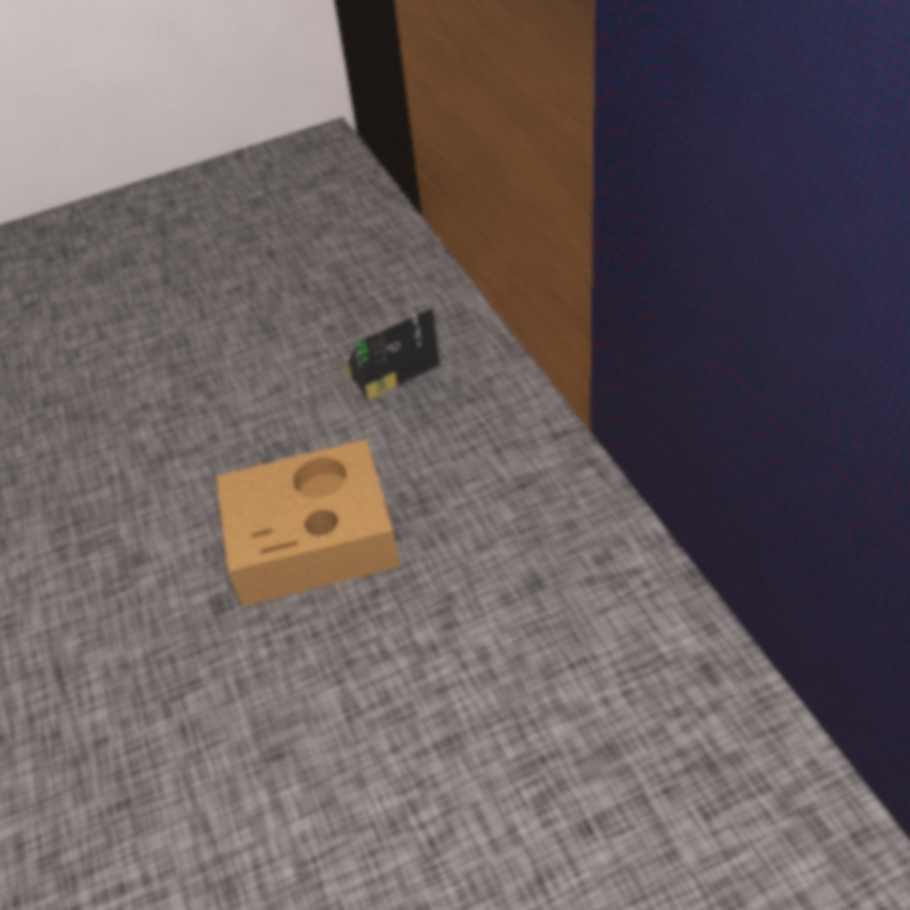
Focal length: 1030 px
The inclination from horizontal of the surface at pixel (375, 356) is 90°.
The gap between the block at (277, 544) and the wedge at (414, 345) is 78 mm.
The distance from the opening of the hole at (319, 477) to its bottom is 16 mm.
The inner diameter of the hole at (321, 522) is 21 mm.
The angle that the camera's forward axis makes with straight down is 43°.
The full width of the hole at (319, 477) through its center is 35 mm.
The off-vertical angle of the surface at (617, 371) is 0°.
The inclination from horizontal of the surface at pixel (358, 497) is 0°.
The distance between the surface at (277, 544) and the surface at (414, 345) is 203 mm.
